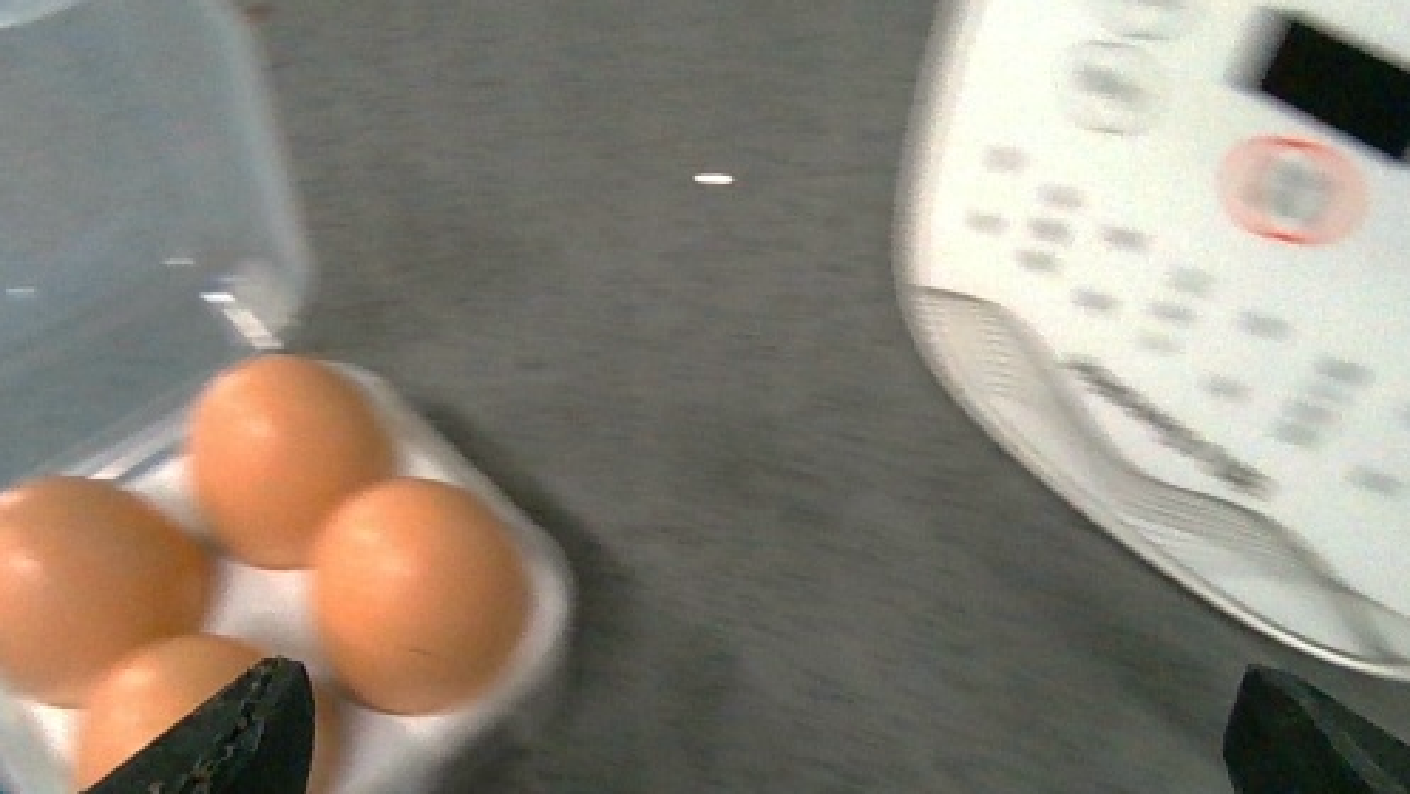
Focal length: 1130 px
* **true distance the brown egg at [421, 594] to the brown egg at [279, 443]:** 5 cm
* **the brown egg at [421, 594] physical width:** 4 cm
